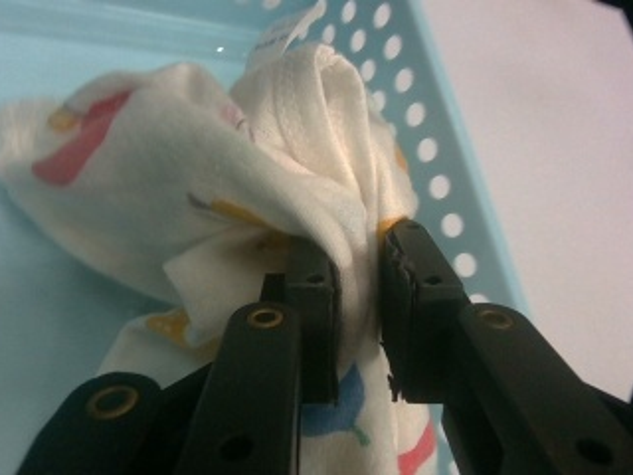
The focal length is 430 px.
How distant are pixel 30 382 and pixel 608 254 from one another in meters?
0.403

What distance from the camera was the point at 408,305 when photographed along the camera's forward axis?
0.078 m

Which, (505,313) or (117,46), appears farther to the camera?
(117,46)

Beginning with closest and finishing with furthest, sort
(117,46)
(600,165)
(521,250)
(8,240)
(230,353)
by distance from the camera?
(230,353)
(8,240)
(117,46)
(521,250)
(600,165)

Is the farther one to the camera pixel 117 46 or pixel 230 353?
pixel 117 46

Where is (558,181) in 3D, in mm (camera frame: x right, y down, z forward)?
(197, -46, 348)

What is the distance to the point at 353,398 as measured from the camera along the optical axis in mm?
91

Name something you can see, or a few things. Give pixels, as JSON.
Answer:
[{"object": "white printed cloth", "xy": [194, 189]}]

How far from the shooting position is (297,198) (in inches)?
3.54

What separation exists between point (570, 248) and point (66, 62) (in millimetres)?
344

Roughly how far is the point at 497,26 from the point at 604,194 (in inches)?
6.97

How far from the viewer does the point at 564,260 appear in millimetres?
319

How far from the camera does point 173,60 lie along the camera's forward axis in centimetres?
19.6

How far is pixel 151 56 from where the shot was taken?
190 mm

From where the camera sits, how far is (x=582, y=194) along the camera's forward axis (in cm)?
36.3

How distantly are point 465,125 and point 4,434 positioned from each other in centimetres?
29.9

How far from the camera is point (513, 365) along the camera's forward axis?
6.0 centimetres

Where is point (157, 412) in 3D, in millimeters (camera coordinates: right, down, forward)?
(-21, 23, 56)
